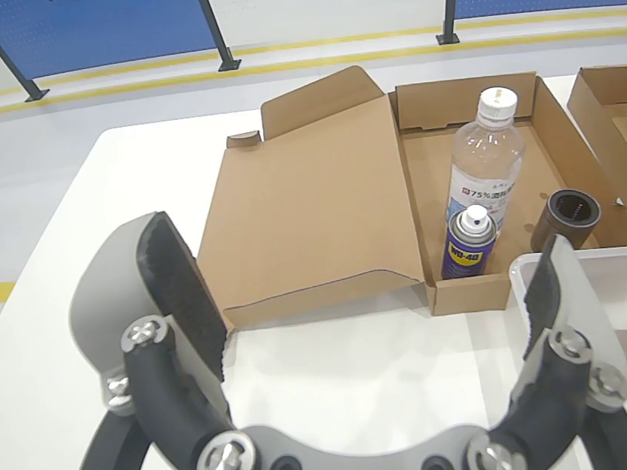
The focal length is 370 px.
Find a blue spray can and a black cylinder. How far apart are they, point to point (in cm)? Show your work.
Blue spray can: at (467, 243), depth ≈ 32.1 cm
Black cylinder: at (567, 219), depth ≈ 35.2 cm
Difference across the image ≈ 11.0 cm
Depth difference = 35.2 − 32.1 = 3.1 cm
Total distance = √(difference across the image² + depth difference²) = √(11.0² + 3.1²) = 11.4 cm
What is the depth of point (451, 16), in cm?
231.4
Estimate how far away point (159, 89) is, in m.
2.321
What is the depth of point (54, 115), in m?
2.285
